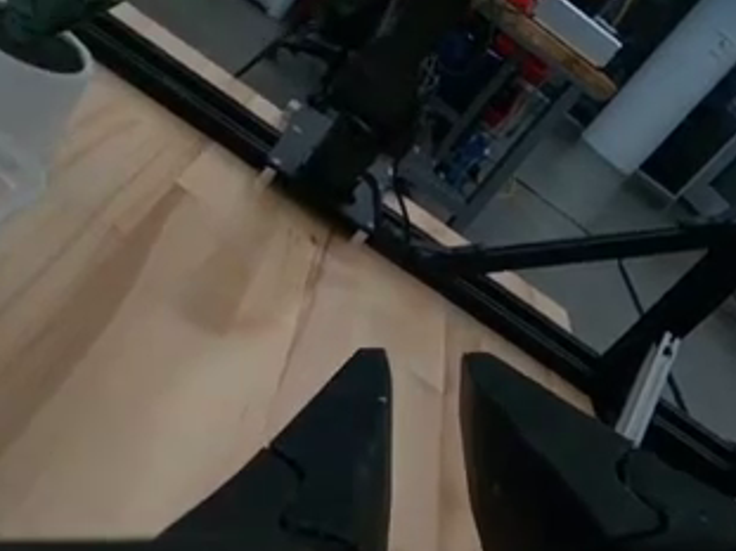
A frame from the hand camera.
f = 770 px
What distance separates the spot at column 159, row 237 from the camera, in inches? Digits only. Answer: 22.1
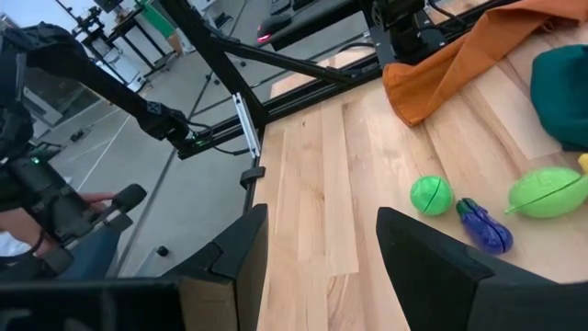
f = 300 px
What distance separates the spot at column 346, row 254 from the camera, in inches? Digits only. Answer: 16.3
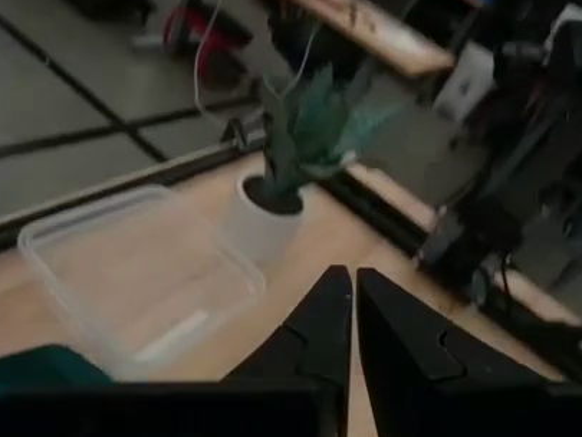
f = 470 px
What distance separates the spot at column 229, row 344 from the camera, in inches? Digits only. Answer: 18.9
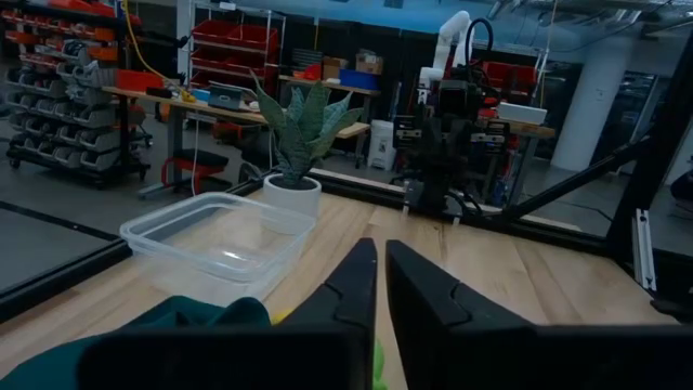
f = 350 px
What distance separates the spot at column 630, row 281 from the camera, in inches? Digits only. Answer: 23.7
